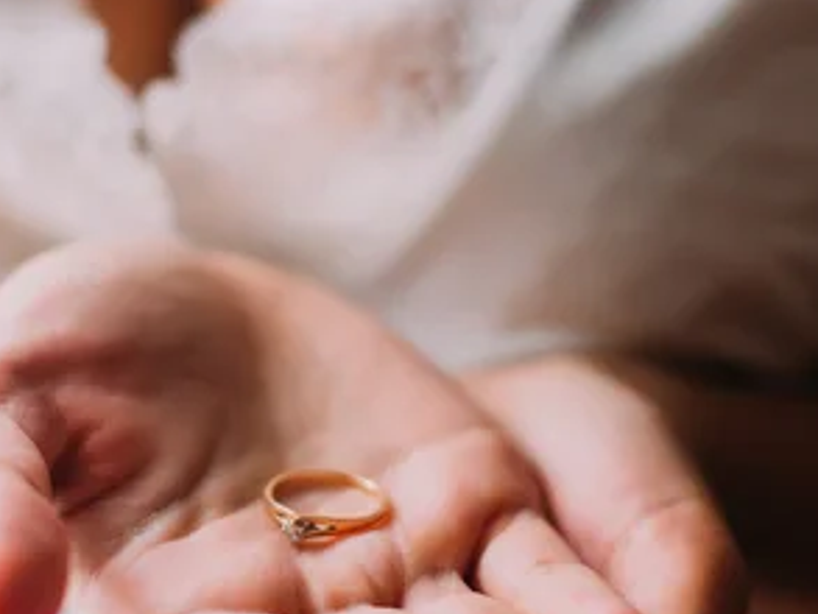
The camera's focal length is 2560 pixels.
In the real world, the longest dimension of the gold ring at (319, 520) is about 0.7 inches.
